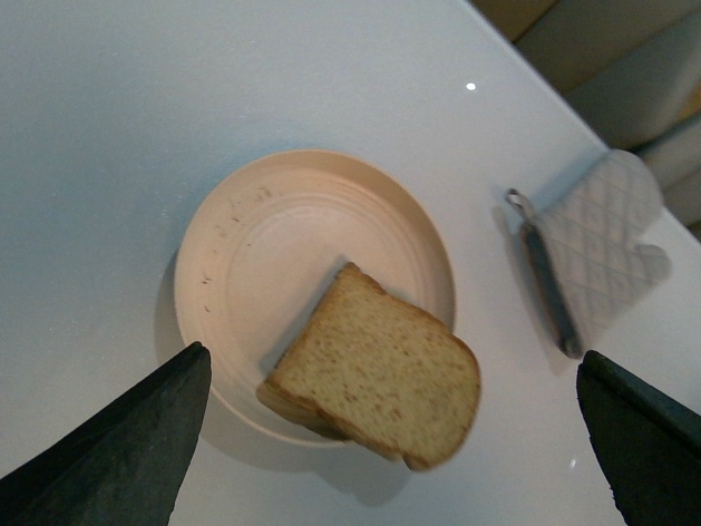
Estimate depth: the point at (679, 259). Measure in centimetres. Write numbers in words.
=> Fifty-seven centimetres.
From where the camera stands, is the point at (104, 505) or the point at (634, 275) closer?
=> The point at (104, 505).
Could you estimate how far the point at (18, 76) is from the camera (centimetres)? Write numbers in words.
=> Thirty-one centimetres.
Can you tell if the point at (590, 285) is more than 60 centimetres away from the camera? (yes/no)
=> No.
Find the real distance, not the image one, between the point at (328, 93) and the point at (634, 275). Measure in centimetres. Write numbers in words.
=> Thirty-eight centimetres.
Can you tell how far the point at (328, 93) is from the camera (centimetres)? Write numbers in words.
=> Forty-two centimetres.
what depth is the point at (225, 130) at
Measure in centimetres. Write numbers in words.
=> Thirty-six centimetres.
